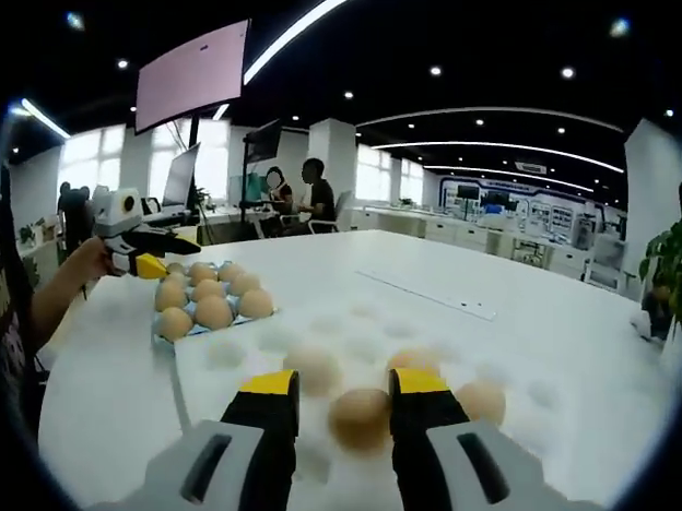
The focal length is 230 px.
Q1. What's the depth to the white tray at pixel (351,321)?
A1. 23.1 cm

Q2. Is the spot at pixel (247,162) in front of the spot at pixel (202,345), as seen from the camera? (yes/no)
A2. no

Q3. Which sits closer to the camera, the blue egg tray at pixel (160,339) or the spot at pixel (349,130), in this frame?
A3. the blue egg tray at pixel (160,339)

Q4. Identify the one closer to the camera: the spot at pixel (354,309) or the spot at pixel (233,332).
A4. the spot at pixel (233,332)

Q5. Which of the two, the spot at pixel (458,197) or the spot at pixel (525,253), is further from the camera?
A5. the spot at pixel (458,197)

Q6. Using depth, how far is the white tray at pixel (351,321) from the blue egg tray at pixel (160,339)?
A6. 19.9 cm

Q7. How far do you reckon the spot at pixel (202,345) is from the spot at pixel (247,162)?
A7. 201.3 cm

